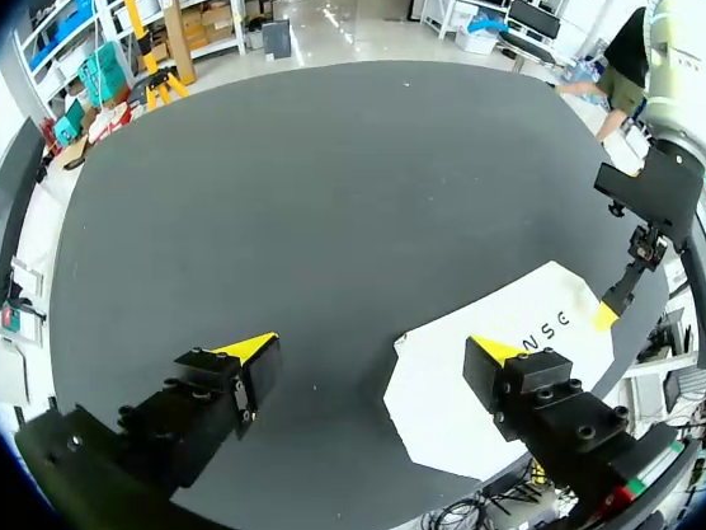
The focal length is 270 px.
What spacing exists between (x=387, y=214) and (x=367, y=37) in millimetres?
2587

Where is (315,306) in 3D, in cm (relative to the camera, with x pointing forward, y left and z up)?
(25.1, 3.6, -4.0)

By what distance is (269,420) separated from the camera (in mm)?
211

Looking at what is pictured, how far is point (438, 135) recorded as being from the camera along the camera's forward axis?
34.0 cm

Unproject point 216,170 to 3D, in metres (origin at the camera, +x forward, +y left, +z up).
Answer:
(0.303, 0.181, 0.118)

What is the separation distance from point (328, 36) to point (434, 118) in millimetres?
2444

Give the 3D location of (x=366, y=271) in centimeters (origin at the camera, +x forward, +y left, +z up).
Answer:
(26.6, -1.3, -0.6)

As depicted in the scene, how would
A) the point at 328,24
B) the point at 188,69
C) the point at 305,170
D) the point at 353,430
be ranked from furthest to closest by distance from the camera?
the point at 328,24
the point at 188,69
the point at 305,170
the point at 353,430

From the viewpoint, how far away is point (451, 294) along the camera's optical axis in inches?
10.25

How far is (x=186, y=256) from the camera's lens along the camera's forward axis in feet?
0.858

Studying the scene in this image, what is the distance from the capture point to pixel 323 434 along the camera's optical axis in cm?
20.9

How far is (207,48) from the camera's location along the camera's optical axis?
1.520 metres

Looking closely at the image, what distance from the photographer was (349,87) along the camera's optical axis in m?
0.374

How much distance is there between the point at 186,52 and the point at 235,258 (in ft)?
7.294

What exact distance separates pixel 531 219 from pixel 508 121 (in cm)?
21.6

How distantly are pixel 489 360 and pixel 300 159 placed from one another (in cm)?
30.4

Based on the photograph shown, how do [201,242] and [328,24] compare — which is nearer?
[201,242]

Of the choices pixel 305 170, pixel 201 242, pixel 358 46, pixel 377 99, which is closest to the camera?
pixel 201 242

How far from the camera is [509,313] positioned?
0.708 feet

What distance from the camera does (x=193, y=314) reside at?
0.789ft

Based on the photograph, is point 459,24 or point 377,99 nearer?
point 377,99

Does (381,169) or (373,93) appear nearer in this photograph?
(381,169)
